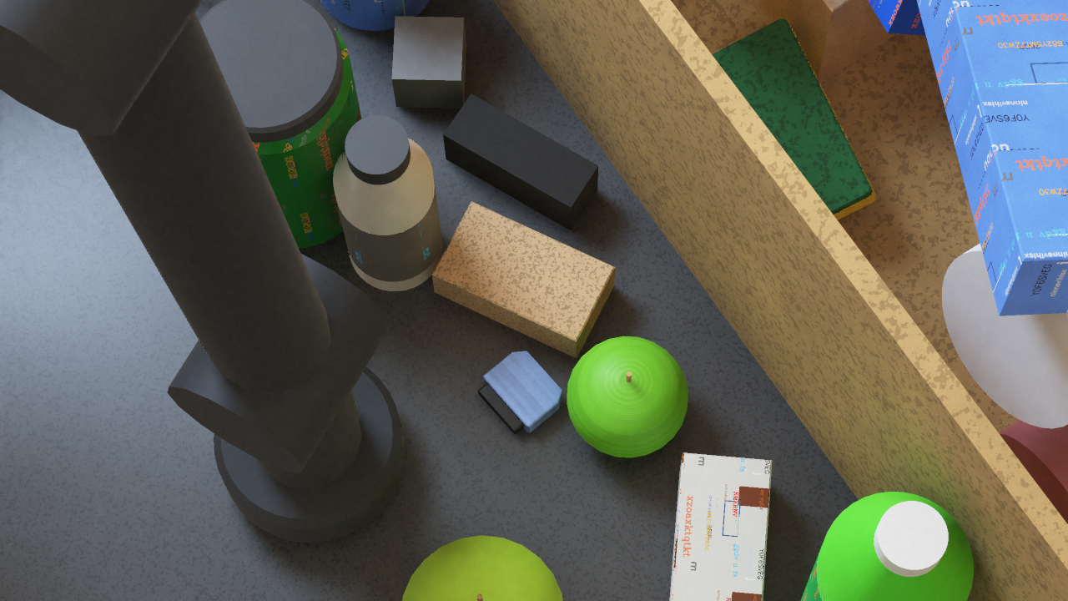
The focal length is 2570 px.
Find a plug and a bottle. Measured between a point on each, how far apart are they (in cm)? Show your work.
Plug: pixel (521, 392), depth ≈ 129.0 cm
Bottle: pixel (387, 205), depth ≈ 122.1 cm
Offset across the image ≈ 11.1 cm
Depth offset = 129.0 - 122.1 = 6.9 cm
Total distance = √(offset across the image² + depth offset²) = √(11.1² + 6.9²) = 13.1 cm
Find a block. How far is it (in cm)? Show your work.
Position in the image: (521, 162)
Opposite edges: (451, 122), (589, 201)
Span in the image = √((589 - 451)² + (201 - 122)²) = 159 px
Physical span ≈ 8.2 cm
Distance from the camera = focal length × physical span / span in the image = 2570 × 8.2 / 159 = 132.5 cm
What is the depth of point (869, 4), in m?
1.29
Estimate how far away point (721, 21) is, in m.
1.37
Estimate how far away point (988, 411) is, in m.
1.29
